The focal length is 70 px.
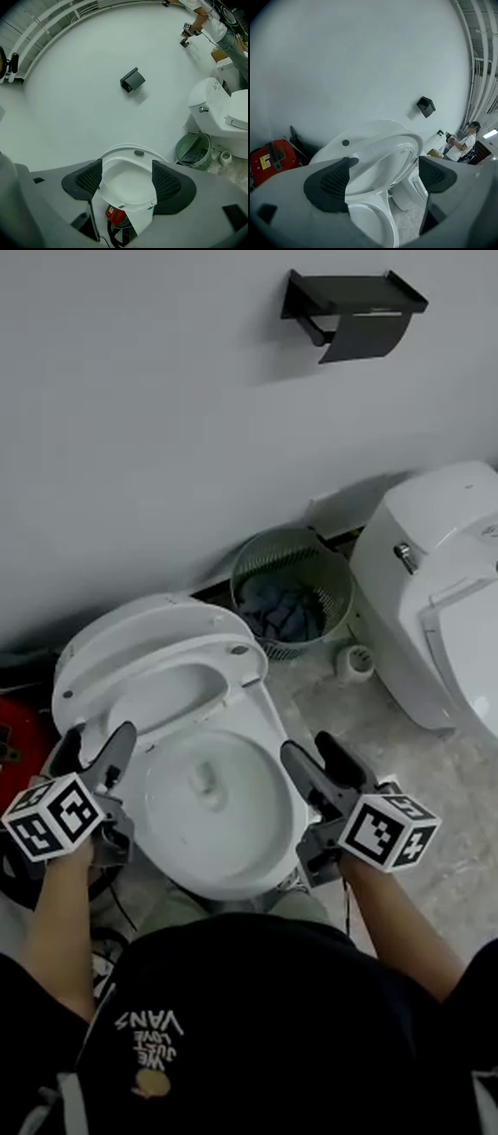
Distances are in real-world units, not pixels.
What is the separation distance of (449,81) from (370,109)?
3.284ft

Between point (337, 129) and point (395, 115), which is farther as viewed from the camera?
point (395, 115)

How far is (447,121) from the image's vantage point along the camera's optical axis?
43.41 inches

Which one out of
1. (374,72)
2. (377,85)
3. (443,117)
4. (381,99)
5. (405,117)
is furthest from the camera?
(443,117)

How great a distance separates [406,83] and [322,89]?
0.543 metres

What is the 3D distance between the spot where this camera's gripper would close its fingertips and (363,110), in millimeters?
420

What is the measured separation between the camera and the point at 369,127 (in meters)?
0.176

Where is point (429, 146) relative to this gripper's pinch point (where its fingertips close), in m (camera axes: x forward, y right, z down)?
(1.359, 1.320, 0.529)

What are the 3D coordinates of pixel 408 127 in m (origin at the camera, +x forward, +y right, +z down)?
(0.747, 0.386, 0.042)

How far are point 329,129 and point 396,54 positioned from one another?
0.656 metres

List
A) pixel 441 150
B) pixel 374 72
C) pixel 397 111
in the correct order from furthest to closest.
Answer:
pixel 441 150 > pixel 397 111 > pixel 374 72

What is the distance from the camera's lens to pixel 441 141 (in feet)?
5.641

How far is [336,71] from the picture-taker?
0.321 m

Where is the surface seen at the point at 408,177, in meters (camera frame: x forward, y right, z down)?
(0.619, 0.344, 0.569)

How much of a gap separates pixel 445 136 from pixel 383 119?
2438mm

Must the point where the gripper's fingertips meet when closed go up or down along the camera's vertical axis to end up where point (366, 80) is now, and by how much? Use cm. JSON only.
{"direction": "up", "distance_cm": 30.2}

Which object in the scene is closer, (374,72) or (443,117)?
(374,72)

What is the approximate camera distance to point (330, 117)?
450 mm

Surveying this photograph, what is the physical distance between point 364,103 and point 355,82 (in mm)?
142

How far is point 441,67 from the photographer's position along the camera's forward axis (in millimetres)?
405

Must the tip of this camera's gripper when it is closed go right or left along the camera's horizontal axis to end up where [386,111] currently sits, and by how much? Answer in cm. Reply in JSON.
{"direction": "right", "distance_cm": 6.3}

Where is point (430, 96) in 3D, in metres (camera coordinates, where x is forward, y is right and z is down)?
(0.579, 0.563, -0.282)

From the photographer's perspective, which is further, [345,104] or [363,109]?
[363,109]

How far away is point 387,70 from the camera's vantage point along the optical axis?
1.228 feet

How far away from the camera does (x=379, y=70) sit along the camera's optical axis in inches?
14.53

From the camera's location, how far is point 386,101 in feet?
1.627

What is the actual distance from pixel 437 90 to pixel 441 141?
227.4 centimetres
